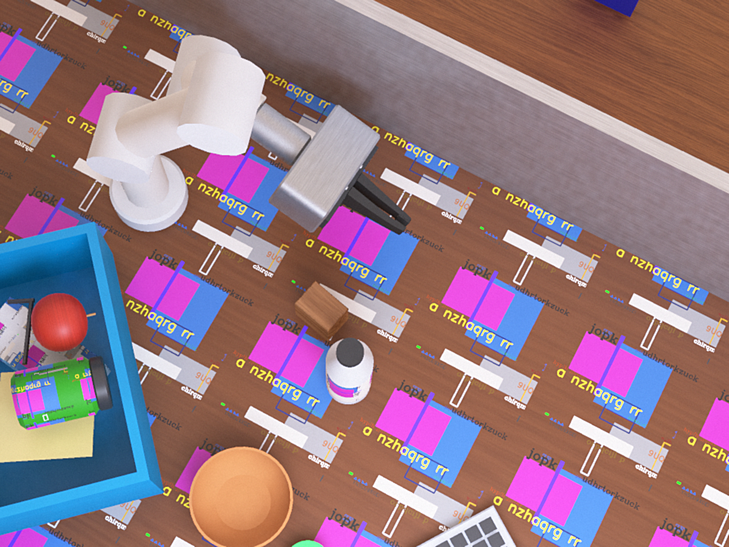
Operator: How far back from the lens is the block at column 321, row 311?
a. 6.35 metres b. 3.02 metres c. 1.43 metres
Robot: c
Operator: How much distance separates the camera from the bowl at column 241, row 498?
a. 0.67 metres b. 0.97 metres c. 2.06 metres d. 1.42 metres
Robot: d
Operator: Distance of the spot at pixel column 121, row 144 from the lens?
a. 2.68 metres b. 0.91 metres c. 1.87 metres d. 1.31 metres
Robot: d
Operator: In the actual world, the bowl at column 241, row 498 is how far from the spot at pixel column 175, row 545?
a. 0.16 metres b. 0.09 metres
Robot: b
